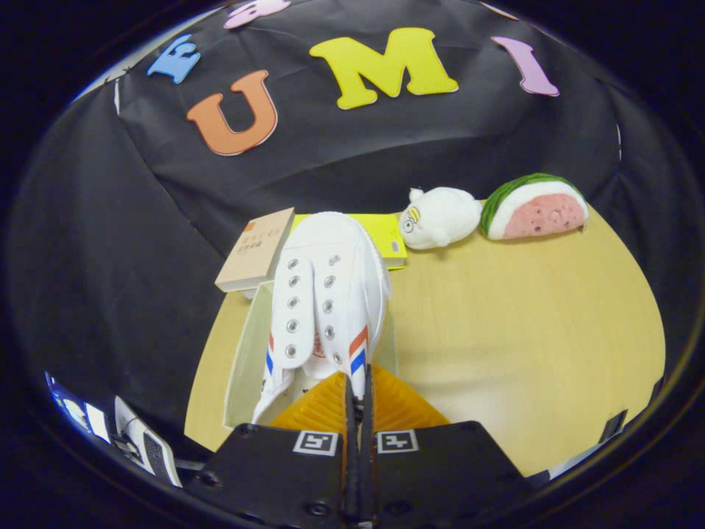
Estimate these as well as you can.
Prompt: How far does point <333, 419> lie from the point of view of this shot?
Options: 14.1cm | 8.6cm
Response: 8.6cm

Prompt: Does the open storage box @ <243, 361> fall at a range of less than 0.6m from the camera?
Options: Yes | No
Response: Yes

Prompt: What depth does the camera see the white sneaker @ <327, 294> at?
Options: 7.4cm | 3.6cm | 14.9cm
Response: 14.9cm

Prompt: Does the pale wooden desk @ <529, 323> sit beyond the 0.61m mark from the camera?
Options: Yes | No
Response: No

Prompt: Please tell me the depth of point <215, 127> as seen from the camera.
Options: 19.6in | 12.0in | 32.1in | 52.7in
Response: 19.6in

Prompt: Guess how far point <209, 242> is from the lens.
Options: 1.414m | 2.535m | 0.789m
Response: 0.789m

